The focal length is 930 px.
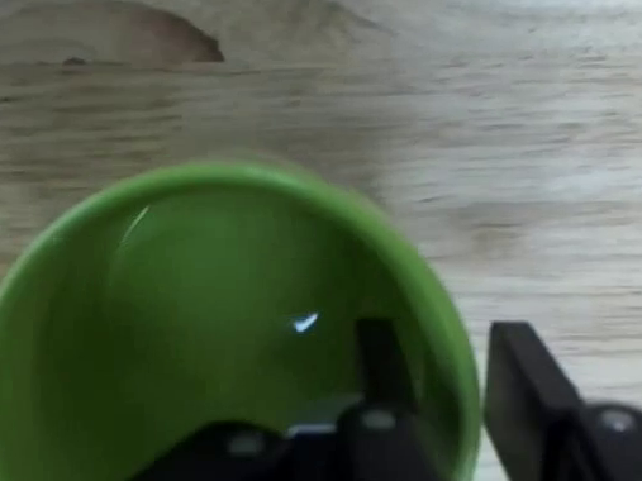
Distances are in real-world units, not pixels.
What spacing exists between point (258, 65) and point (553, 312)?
0.333 ft

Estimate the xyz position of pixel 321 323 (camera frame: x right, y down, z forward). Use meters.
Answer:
(0.000, 0.021, 0.232)

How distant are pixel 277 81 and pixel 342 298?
0.189 feet

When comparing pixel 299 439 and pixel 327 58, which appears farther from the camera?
pixel 327 58

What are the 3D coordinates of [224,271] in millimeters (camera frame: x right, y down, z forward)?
(-24, 8, 230)

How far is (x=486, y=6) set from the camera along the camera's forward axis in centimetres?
23.7

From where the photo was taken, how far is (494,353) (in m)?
0.167

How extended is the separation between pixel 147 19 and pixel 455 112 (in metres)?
0.081

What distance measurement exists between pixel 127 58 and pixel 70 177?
3.4 centimetres

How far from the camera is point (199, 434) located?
4.78 inches

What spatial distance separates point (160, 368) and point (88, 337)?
2.1 centimetres

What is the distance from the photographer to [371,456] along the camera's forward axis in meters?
0.118

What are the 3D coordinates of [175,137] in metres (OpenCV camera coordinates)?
(-0.038, -0.027, 0.239)

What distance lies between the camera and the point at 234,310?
231 millimetres

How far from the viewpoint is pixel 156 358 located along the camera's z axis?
231mm

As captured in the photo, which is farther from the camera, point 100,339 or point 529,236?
point 529,236

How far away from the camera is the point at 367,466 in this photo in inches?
4.47

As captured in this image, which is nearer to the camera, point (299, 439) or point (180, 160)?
point (299, 439)

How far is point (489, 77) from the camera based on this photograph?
0.240 m

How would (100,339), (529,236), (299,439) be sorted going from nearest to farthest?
(299,439) → (100,339) → (529,236)

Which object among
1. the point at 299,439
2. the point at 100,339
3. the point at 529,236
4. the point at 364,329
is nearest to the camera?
the point at 299,439

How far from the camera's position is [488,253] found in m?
0.247

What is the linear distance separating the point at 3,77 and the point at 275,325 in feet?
0.308
